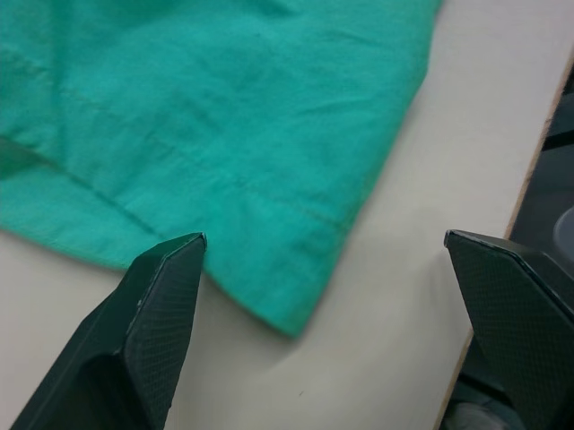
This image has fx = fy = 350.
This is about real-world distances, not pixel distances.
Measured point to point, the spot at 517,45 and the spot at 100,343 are 16.9 cm apart.
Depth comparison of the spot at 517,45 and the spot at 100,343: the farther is the spot at 517,45.
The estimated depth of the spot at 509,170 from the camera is 12.2 cm.
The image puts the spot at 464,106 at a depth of 12.8 cm.
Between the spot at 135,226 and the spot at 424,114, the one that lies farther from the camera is the spot at 424,114.
